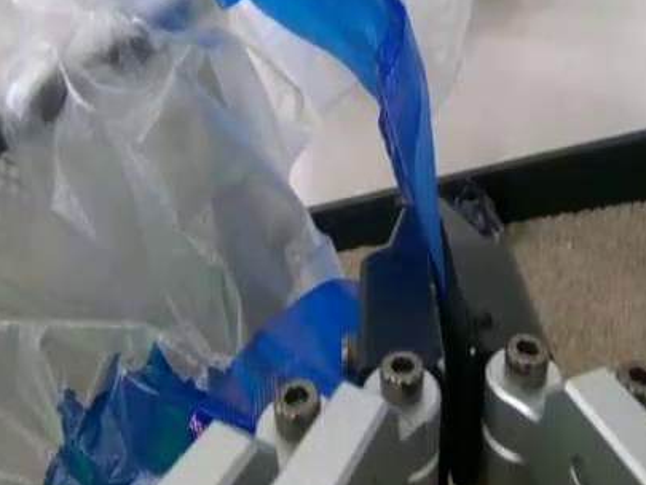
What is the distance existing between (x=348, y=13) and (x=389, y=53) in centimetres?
2.1

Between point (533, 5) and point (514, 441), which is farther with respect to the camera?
point (533, 5)

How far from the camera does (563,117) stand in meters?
0.44

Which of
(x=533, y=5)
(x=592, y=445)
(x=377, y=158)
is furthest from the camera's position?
(x=377, y=158)

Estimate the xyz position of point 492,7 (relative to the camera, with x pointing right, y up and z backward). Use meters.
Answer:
(0.144, 0.151, -0.425)

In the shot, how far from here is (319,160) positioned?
1.940 feet

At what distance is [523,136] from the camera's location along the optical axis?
0.46m

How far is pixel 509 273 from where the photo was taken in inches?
4.49

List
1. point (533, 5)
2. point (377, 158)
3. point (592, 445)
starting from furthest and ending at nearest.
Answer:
point (377, 158), point (533, 5), point (592, 445)

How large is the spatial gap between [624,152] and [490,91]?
122mm

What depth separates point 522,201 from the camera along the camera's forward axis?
1.599ft

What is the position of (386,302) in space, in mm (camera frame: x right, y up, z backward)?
(13, -9, -108)

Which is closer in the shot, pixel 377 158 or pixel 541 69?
pixel 541 69

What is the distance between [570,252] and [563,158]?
66mm

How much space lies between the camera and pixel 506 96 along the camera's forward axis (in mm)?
452

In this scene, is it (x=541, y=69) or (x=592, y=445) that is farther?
(x=541, y=69)

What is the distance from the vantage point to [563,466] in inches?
3.13

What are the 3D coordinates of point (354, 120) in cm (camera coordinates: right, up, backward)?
(3.4, 9.7, -54.3)

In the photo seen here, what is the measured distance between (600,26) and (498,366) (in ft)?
1.26

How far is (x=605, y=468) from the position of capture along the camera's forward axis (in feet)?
0.23

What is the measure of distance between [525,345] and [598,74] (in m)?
0.39

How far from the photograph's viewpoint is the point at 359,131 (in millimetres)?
548

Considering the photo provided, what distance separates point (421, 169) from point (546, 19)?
1.150ft
